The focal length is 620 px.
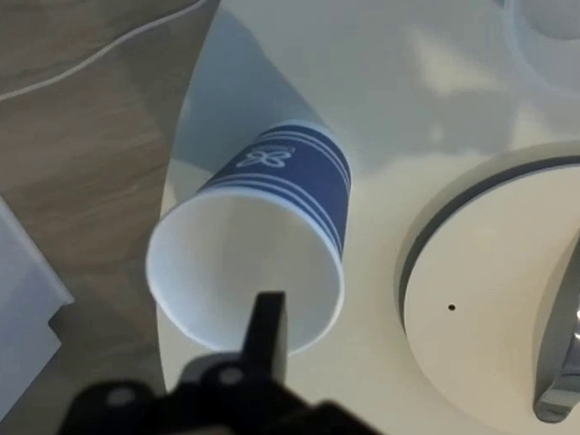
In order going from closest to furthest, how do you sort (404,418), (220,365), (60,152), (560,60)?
(220,365) < (560,60) < (404,418) < (60,152)

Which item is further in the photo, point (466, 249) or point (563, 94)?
point (466, 249)

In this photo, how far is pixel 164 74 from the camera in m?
1.165

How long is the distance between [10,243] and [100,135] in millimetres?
349

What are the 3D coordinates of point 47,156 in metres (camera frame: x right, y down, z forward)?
(-0.497, -0.124, 1.319)

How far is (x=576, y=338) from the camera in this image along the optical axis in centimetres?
32.2

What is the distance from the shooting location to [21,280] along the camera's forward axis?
4.624 feet

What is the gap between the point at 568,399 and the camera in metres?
0.352

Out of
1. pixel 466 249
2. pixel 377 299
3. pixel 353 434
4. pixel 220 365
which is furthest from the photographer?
pixel 377 299

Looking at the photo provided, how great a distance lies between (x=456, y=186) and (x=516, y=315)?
3.43 inches

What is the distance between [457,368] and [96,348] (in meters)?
1.345

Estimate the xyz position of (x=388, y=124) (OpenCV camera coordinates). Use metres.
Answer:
(0.054, -0.051, 0.337)

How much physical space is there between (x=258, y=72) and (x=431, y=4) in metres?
0.098

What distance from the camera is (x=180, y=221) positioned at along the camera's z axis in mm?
256

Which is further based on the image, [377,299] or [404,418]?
[404,418]

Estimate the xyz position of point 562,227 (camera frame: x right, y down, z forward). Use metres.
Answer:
(0.147, 0.006, 0.322)

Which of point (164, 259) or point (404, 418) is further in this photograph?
point (404, 418)

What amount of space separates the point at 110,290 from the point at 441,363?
1195 millimetres

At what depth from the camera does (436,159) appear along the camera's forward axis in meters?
0.339

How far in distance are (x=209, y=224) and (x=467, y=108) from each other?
6.08 inches

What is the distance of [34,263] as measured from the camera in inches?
57.08

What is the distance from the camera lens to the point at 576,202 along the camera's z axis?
1.031 feet

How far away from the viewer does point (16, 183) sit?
1372mm
